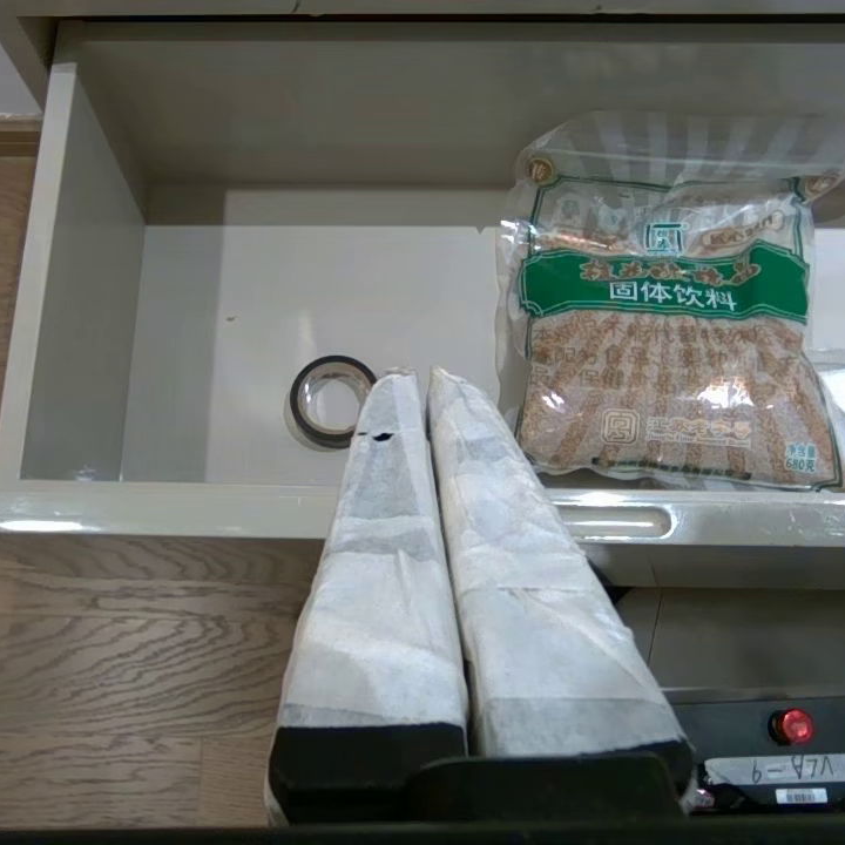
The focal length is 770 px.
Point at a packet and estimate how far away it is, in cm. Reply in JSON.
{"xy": [667, 340], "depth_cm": 50.6}
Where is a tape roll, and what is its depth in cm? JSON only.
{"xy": [332, 398], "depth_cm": 56.4}
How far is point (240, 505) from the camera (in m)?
0.327
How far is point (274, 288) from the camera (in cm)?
59.6
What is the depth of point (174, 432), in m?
0.564
